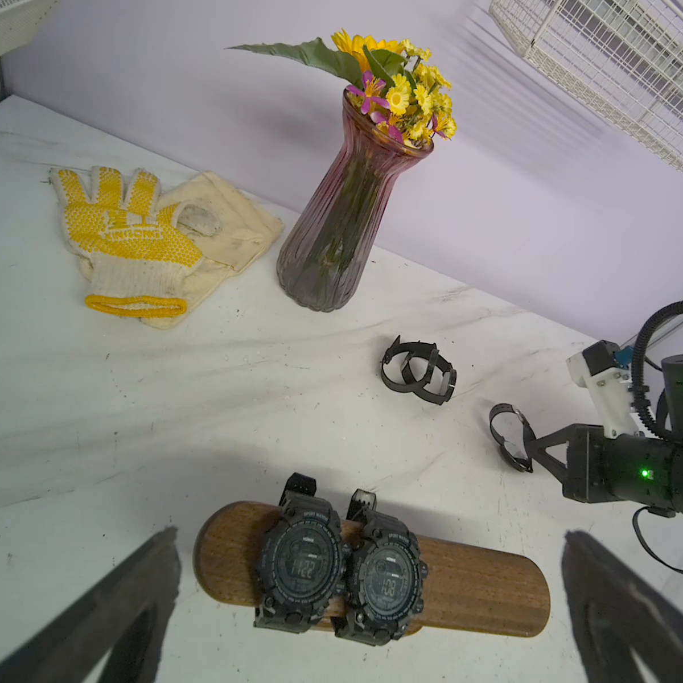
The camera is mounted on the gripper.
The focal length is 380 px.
Q1. From the tips of the fingers, how far forward along the approach axis is the watch @ 306,551?
A1. The along-axis distance from the fingertips to the watch @ 306,551 works out to 3.1 inches.

Q2. From the tips of the fingers, how far forward along the approach axis is the wooden stand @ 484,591?
A2. The along-axis distance from the fingertips to the wooden stand works out to 4.1 inches.

Q3. How far must I translate sideways so my jaws align with the wooden stand?
A3. The left/right gap between the gripper fingers and the wooden stand measures 3.0 inches to the right.

Q4. How far do I need to slide sideways to line up with the watch @ 306,551?
A4. Centering the tool tip on the watch @ 306,551 calls for a sideways translation of 1.5 inches to the left.

